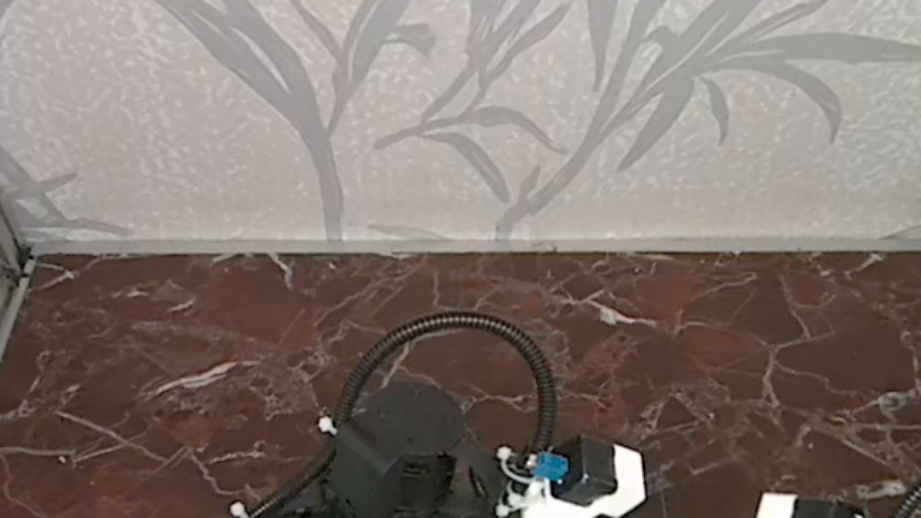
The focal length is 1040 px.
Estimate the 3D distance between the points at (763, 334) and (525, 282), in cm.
27.4
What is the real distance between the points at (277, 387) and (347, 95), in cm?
32.1
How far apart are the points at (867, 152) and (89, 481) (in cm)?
92.0
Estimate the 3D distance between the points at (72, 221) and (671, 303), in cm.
71.4
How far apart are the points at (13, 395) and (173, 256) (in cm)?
24.5
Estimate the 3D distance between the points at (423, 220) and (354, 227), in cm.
8.5
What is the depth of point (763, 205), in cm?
124.7
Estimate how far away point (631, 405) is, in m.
1.103
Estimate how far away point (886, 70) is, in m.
1.103
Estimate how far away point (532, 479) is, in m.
0.592
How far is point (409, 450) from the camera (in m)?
0.571
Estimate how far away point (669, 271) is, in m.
1.225
